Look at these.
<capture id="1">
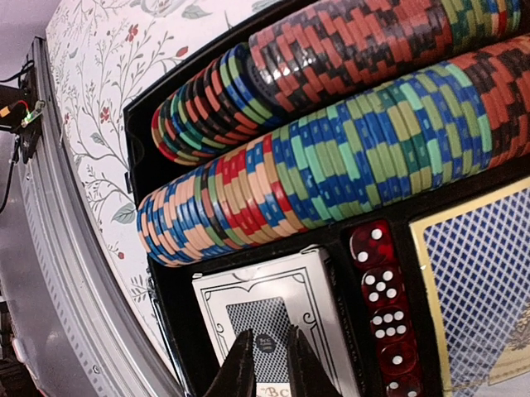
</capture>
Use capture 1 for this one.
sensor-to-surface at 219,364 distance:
119 mm
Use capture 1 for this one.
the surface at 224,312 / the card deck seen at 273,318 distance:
24 mm
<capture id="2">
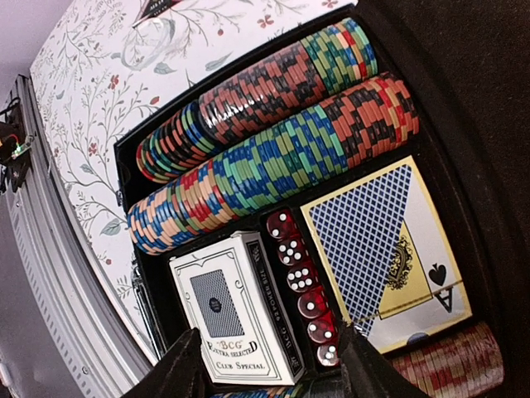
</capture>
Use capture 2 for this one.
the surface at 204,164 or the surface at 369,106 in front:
the surface at 369,106
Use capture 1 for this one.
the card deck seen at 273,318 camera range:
106 mm
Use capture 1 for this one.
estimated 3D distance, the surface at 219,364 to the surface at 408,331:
88 mm
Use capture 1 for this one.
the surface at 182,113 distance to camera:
111 mm
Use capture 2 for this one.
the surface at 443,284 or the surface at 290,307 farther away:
the surface at 290,307
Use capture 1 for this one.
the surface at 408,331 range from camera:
89 mm
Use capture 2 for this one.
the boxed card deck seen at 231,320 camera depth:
149 mm
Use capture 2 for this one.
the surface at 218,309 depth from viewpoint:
154 mm
